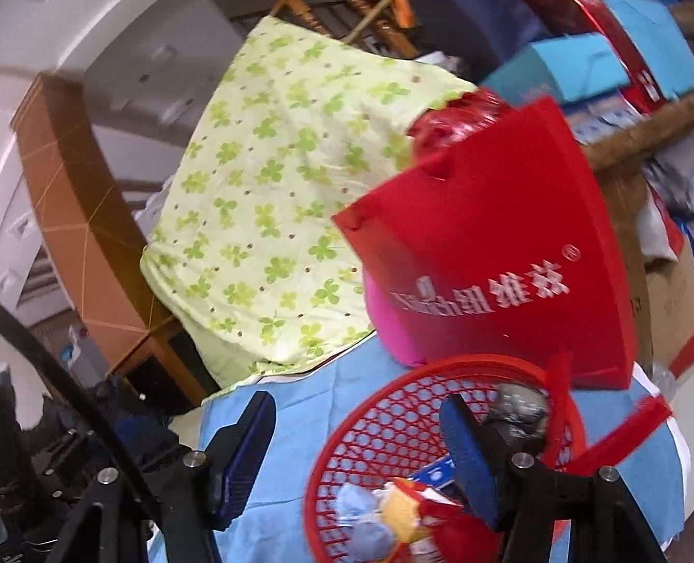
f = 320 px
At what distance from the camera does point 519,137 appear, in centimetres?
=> 21.0 cm
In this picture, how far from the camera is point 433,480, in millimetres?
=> 262 mm
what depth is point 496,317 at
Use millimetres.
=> 319 mm
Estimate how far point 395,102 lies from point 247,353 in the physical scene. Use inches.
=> 43.0 in
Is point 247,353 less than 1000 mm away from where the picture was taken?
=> No
